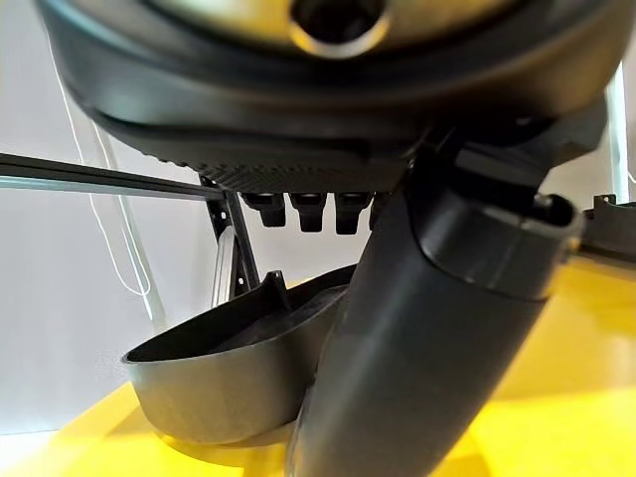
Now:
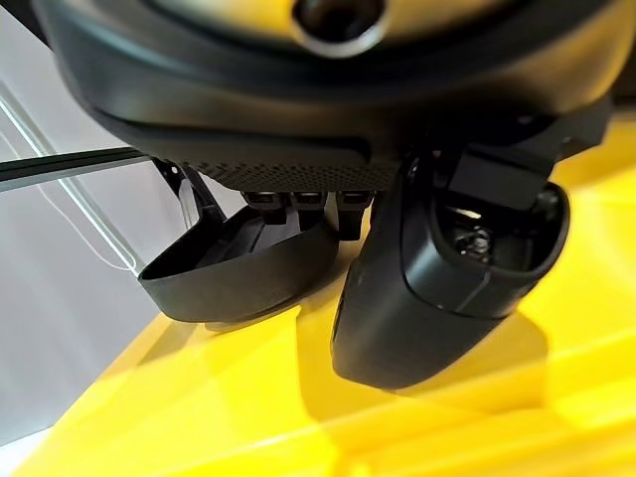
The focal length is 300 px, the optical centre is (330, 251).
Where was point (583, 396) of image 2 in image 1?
out of view
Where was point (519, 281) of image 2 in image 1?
on the gripper
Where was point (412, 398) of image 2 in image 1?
out of view
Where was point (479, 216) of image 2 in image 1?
moved
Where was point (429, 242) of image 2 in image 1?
moved
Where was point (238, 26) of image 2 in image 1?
on the gripper
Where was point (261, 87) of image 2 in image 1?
on the gripper
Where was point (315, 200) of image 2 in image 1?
on the gripper
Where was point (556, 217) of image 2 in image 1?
on the gripper
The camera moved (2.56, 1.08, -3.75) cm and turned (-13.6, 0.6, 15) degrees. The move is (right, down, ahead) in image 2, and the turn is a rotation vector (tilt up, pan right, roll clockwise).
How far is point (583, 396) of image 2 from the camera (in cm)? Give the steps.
Match in image 1: out of view, so can't triangulate
Depth by eye ≈ 6.8 cm
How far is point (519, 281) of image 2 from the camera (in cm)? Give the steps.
Match in image 1: it moves with the camera, so can't triangulate
Depth by eye ≈ 5.1 cm
